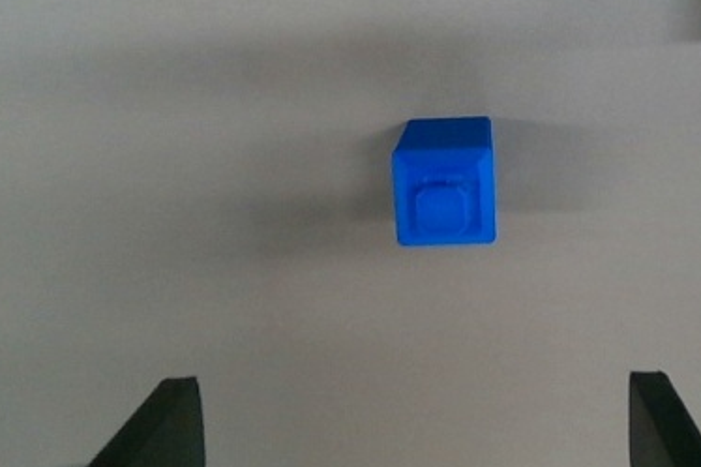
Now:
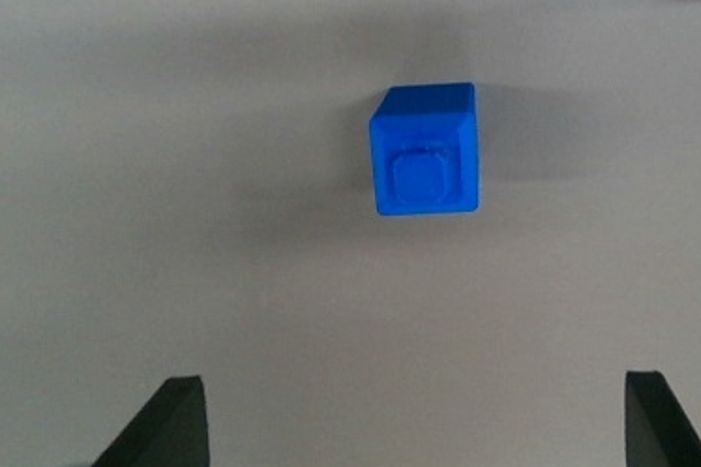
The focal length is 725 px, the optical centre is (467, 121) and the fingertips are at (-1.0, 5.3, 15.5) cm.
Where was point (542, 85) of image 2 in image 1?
[556, 120]
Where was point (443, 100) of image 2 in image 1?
[463, 135]
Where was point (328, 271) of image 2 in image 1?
[345, 296]
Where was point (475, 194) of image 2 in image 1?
[493, 225]
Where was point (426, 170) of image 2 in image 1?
[447, 203]
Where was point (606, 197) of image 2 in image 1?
[618, 228]
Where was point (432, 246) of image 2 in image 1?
[447, 274]
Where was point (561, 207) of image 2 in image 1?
[575, 236]
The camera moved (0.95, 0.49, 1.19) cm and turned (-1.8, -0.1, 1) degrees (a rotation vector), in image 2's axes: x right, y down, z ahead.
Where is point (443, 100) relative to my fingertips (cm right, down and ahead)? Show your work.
In image 1: (463, 135)
Lens distortion: small
Corrected for the turn = (463, 135) rotated by (1.8, 0.1, -1) degrees = (464, 112)
Disparity in x = 464 − 443 = 21 px
Pixels from centre = 464 − 467 = -3 px
Depth = (focal length × move right − pixels from centre × move ahead) ÷ disparity = (725 × 0.95 − (-3) × 1.19) ÷ 21 = (688.75 − (-3.57)) ÷ 21 = 692.32 ÷ 21 = 33.0 cm
Right of the camera = (x − centre x) × depth ÷ focal length = (443 − 467) × 33.0 ÷ 725 = -1.1 cm
Down from the camera = (y − centre y) × depth ÷ focal length = (100 − 121) × 33.0 ÷ 725 = -1.0 cm
Offset = (right, down, depth) − fingertips = (-1.1, -1.0, 33.0) − (-1.0, 5.3, 15.5) = (-0.1, -6.3, 17.5) cm
Between the fingers? no
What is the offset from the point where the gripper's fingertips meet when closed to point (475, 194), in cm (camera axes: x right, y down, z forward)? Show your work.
In image 1: (493, 225)
Lens distortion: small
Corrected for the turn = (493, 225) rotated by (1.8, 0.1, -1) degrees = (496, 201)
Disparity in x = 496 − 475 = 21 px
Pixels from centre = 496 − 467 = 29 px
Depth = (focal length × move right − pixels from centre × move ahead) ÷ disparity = (725 × 0.95 − 29 × 1.19) ÷ 21 = (688.75 − 34.51) ÷ 21 = 654.24 ÷ 21 = 31.2 cm
Right of the camera = (x − centre x) × depth ÷ focal length = (475 − 467) × 31.2 ÷ 725 = 0.3 cm
Down from the camera = (y − centre y) × depth ÷ focal length = (194 − 121) × 31.2 ÷ 725 = 3.1 cm
Offset = (right, down, depth) − fingertips = (0.3, 3.1, 31.2) − (-1.0, 5.3, 15.5) = (1.3, -2.2, 15.7) cm
Between the fingers? no
